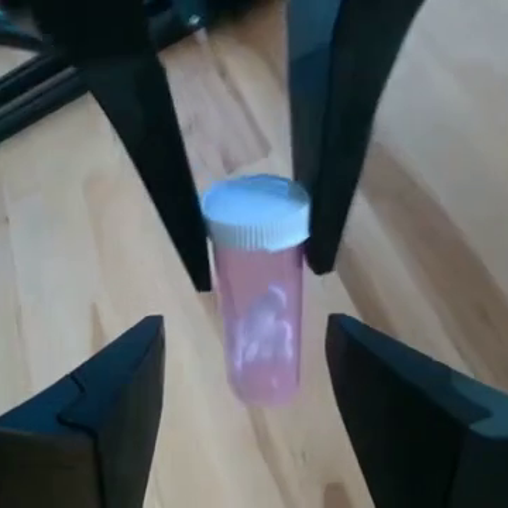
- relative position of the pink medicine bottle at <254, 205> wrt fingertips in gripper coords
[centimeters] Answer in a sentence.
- The fingertips will meet the pink medicine bottle at <254, 205> after a gripper-frame move of 0.1 cm right, 2.8 cm up and 1.3 cm forward.
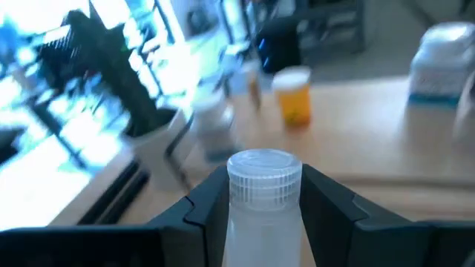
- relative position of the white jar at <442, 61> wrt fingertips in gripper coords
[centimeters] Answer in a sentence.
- The fingertips will meet the white jar at <442, 61> after a gripper-frame move of 19.4 cm right, 4.0 cm up and 15.7 cm forward.
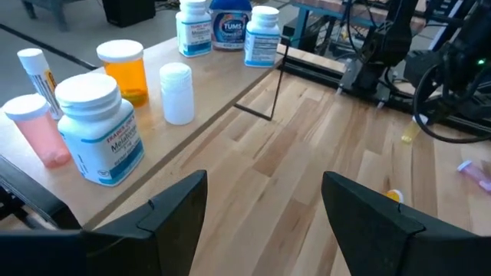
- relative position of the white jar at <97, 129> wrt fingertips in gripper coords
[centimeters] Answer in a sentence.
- The fingertips will meet the white jar at <97, 129> after a gripper-frame move of 11.6 cm left, 0.2 cm up and 7.0 cm forward.
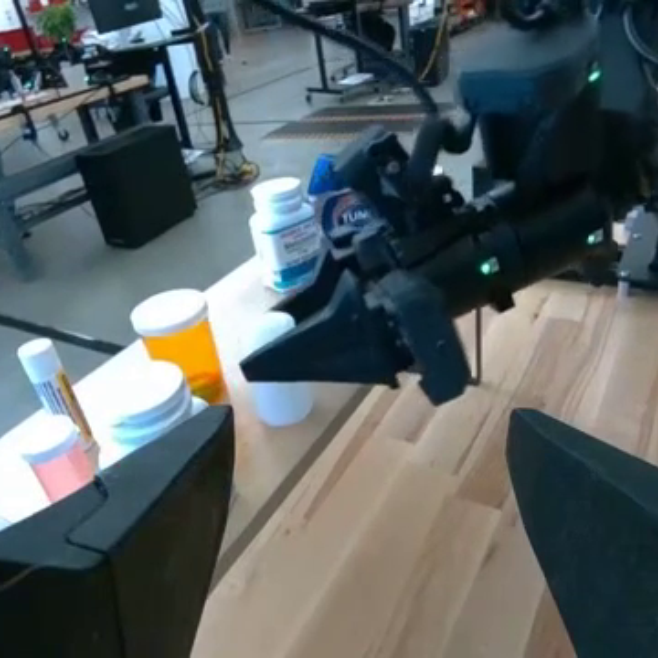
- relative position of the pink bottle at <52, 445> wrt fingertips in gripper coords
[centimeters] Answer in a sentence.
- The fingertips will meet the pink bottle at <52, 445> after a gripper-frame move of 13.5 cm left, 8.2 cm down and 13.5 cm forward.
